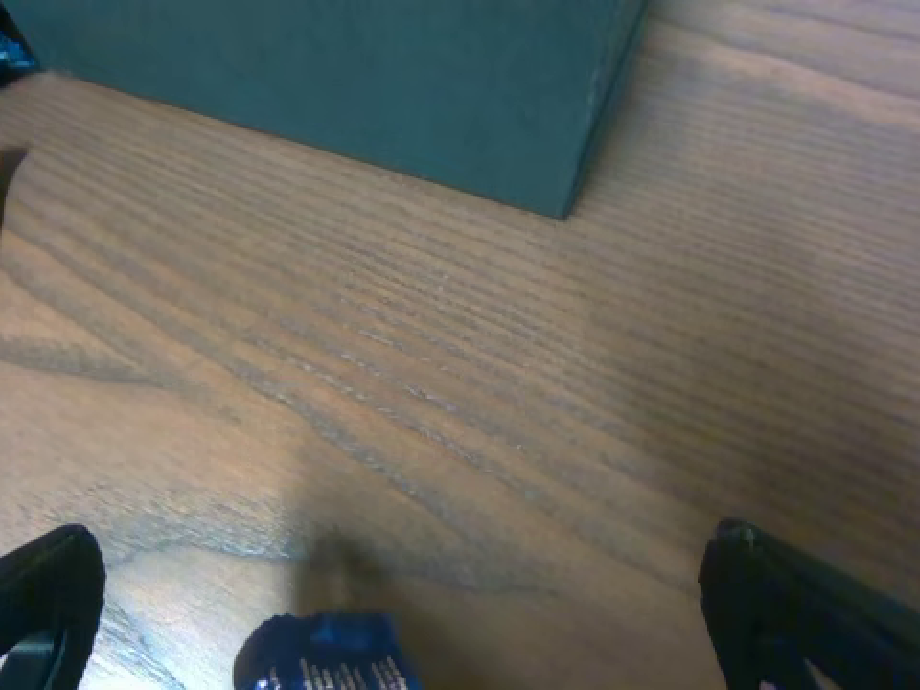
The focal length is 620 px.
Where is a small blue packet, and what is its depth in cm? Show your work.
Pixel: (328, 650)
Endpoints: (242, 651), (399, 651)
Span in the image = 399 - 242 = 157 px
True span ~ 3.1 cm
Depth = focal length * true span / span in the image = 620 * 3.1 / 157 = 12.2 cm
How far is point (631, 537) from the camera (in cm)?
14.4
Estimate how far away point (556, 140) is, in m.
0.161
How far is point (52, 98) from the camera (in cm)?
22.8
